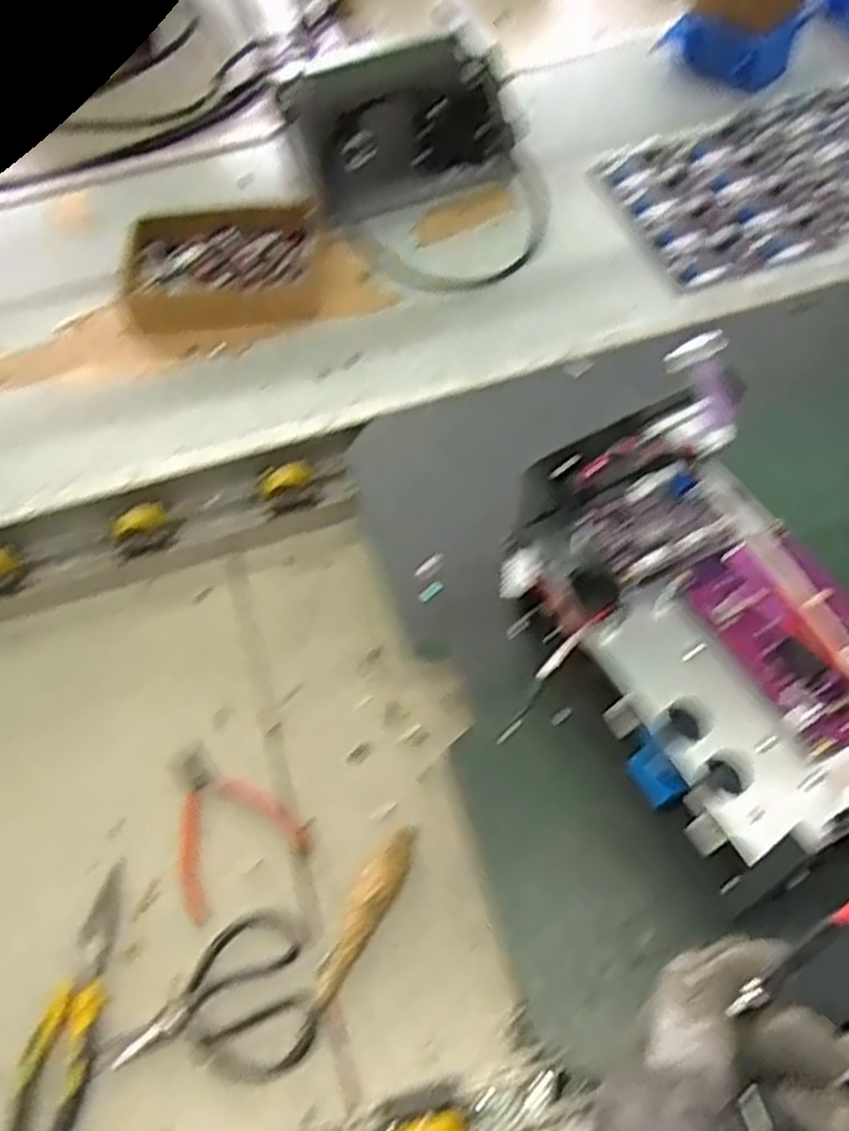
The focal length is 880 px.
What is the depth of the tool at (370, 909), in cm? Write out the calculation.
Opposite edges: (415, 830), (312, 1011)
Actual size across the view ≈ 16.0 cm
Size in pixels = √((415 - 312)² + (1011 - 830)²) = 208 px
Depth = focal length · actual size / size in pixels = 880 · 16.0 / 208 = 67.7 cm
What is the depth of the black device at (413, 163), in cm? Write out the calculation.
Opposite edges: (373, 45), (471, 290)
Actual size across the view ≈ 28.7 cm
Size in pixels = √((471 - 373)² + (290 - 45)²) = 264 px
Depth = focal length · actual size / size in pixels = 880 · 28.7 / 264 = 95.7 cm
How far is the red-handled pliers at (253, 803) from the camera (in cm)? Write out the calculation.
Opposite edges: (197, 747), (197, 926)
Actual size across the view ≈ 14.9 cm
Size in pixels = 926 - 747 = 179 px
Depth = focal length · actual size / size in pixels = 880 · 14.9 / 179 = 73.3 cm
